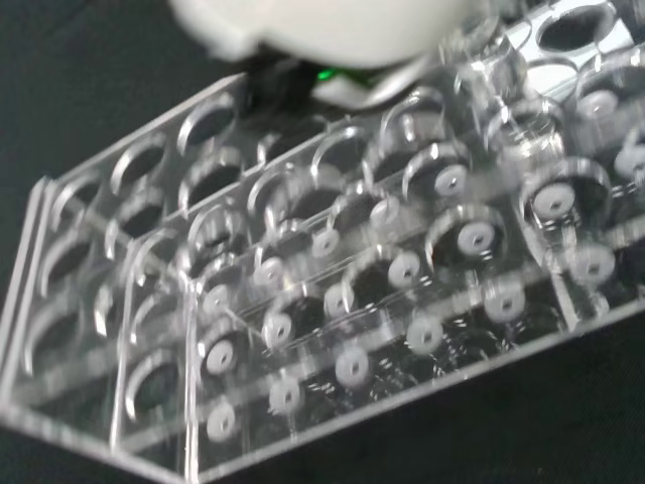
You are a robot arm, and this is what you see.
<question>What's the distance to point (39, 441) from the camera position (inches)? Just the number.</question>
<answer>10.1</answer>
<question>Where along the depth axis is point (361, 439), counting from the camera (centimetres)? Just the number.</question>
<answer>19.5</answer>
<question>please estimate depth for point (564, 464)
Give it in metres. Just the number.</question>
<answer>0.168</answer>
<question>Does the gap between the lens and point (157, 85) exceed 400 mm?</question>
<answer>no</answer>
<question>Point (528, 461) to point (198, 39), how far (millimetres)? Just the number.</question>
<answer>234</answer>
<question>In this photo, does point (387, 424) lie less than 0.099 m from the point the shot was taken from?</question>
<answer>no</answer>
